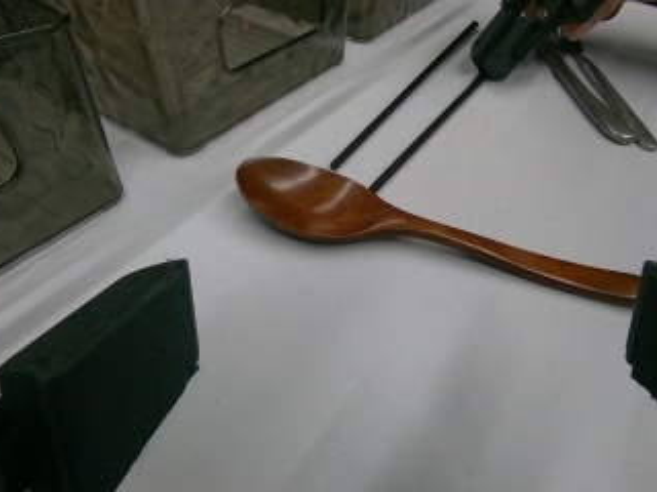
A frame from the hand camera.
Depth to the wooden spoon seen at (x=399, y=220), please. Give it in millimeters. 193 mm
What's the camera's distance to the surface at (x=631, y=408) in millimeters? 149 mm
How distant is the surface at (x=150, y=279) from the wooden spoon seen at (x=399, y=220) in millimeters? 131 mm
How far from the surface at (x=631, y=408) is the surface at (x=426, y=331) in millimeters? 78 mm
